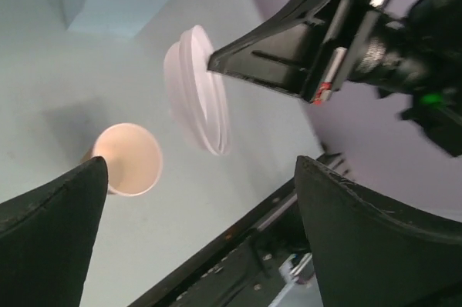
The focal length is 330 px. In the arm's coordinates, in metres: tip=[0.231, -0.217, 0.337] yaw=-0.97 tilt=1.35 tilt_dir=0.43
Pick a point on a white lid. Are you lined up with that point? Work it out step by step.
White lid: at (193, 85)
Going straight down, the gripper lands at: (31, 226)
Gap right in the image ≈ 0.019 m
Gap up in the image ≈ 0.061 m
Image right, in the arm's axes = (cos(yaw), sin(yaw)) = (cos(-0.97), sin(-0.97)) = (0.565, -0.825)
Image up, in the arm's axes = (-sin(yaw), cos(yaw)) = (0.825, 0.565)
Move = gap right × image right + gap up × image up = 0.019 × (0.565, -0.825) + 0.061 × (0.825, 0.565) = (0.061, 0.019) m
Target = tip + move = (0.231, -0.217) + (0.061, 0.019) = (0.292, -0.198) m
Length of the move = √(0.061² + 0.019²) = 0.064 m
Lined up (within 0.02 m)? 0.064 ≥ 0.02, so no
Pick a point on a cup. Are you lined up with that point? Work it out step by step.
Cup: at (128, 148)
Going straight down, the gripper lands at: (31, 226)
Gap right in the image ≈ 0.093 m
Gap up in the image ≈ 0.105 m
Image right, in the arm's axes = (cos(yaw), sin(yaw)) = (cos(-0.97), sin(-0.97)) = (0.565, -0.825)
Image up, in the arm's axes = (-sin(yaw), cos(yaw)) = (0.825, 0.565)
Move = gap right × image right + gap up × image up = 0.093 × (0.565, -0.825) + 0.105 × (0.825, 0.565) = (0.139, -0.017) m
Target = tip + move = (0.231, -0.217) + (0.139, -0.017) = (0.370, -0.234) m
Length of the move = √(0.139² + (-0.017)²) = 0.140 m
Lined up (within 0.02 m)? 0.140 ≥ 0.02, so no
